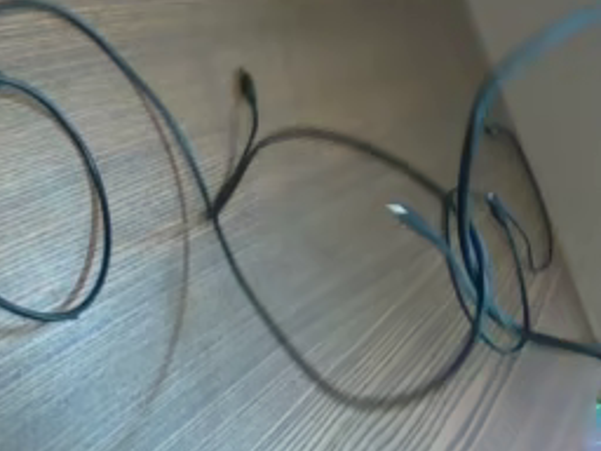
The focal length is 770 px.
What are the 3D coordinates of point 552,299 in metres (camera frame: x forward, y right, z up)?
(0.935, 0.280, -0.087)

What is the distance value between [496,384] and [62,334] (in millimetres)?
500

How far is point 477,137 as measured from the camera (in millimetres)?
877

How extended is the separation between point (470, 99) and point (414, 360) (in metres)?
0.379

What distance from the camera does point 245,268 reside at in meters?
0.462

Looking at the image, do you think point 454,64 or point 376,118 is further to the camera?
point 454,64

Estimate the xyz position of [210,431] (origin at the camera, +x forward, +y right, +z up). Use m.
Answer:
(0.396, -0.048, -0.109)

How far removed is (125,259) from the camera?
0.380 m

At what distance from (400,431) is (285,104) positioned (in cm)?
24.7

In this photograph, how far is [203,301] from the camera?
1.378ft

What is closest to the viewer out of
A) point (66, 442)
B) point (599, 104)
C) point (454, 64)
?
point (66, 442)

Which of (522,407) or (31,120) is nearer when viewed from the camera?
(31,120)

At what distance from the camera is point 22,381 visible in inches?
12.05

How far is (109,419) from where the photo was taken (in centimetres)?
34.0

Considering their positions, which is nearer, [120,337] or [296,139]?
[120,337]

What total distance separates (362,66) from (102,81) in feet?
1.067

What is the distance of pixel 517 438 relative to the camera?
29.09 inches

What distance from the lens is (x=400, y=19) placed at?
0.784 metres

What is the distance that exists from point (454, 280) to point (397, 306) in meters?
0.120

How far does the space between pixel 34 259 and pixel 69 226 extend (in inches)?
1.16

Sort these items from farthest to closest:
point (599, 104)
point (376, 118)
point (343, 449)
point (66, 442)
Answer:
point (599, 104) > point (376, 118) > point (343, 449) > point (66, 442)

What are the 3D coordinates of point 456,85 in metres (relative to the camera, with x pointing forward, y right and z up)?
(0.866, 0.159, 0.146)

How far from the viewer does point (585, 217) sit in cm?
99.6
